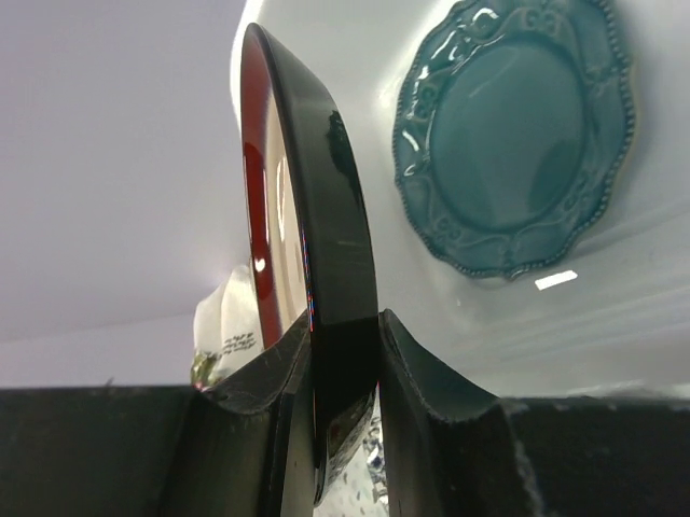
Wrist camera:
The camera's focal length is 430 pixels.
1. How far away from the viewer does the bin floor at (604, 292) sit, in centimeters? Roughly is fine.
Around 27 cm.
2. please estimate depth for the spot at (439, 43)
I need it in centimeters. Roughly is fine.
About 33 cm from the camera.
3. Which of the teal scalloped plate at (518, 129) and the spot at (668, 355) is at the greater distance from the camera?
The farther one is the teal scalloped plate at (518, 129).
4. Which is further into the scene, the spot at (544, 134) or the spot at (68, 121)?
The spot at (68, 121) is further away.
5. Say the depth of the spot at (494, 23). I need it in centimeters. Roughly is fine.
Looks like 29 cm.
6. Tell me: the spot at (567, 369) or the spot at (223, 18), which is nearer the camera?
The spot at (567, 369) is closer to the camera.
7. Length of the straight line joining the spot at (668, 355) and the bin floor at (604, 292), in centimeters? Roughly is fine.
The distance is about 5 cm.
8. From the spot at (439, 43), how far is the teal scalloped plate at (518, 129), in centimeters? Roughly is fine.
Estimated: 10 cm.
